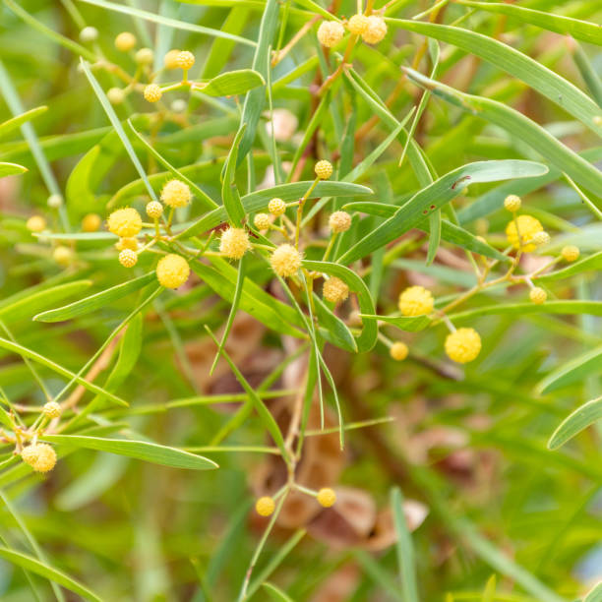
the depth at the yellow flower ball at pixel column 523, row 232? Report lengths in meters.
Maybe 0.285 m.
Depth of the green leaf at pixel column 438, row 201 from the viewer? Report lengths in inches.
It's about 9.9 in away.
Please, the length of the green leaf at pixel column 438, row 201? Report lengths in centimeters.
I'd put the green leaf at pixel column 438, row 201 at 4.8 cm.
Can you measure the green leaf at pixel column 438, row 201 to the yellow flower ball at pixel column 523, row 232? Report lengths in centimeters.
They're about 4.2 cm apart.
